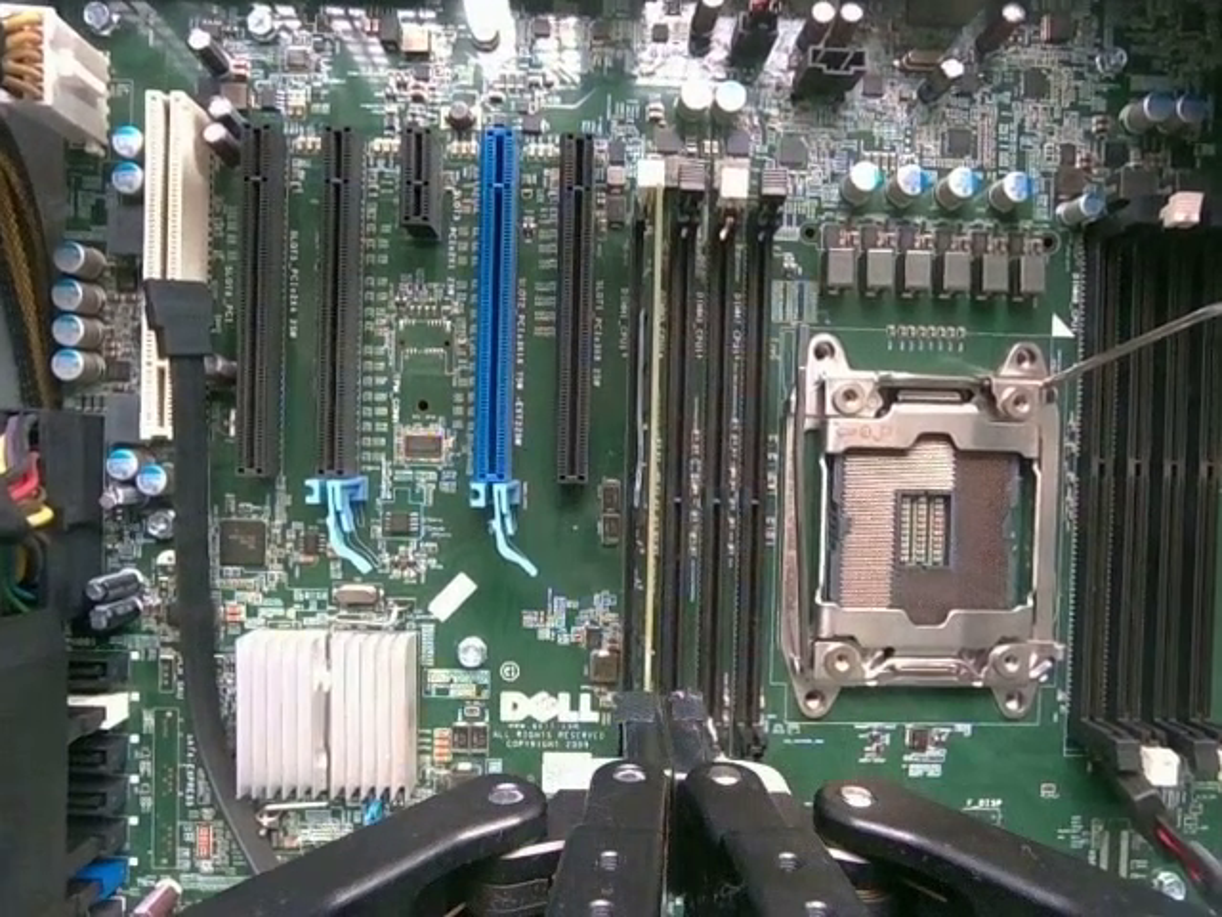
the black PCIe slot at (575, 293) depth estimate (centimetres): 19.5
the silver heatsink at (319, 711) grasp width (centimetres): 4.5
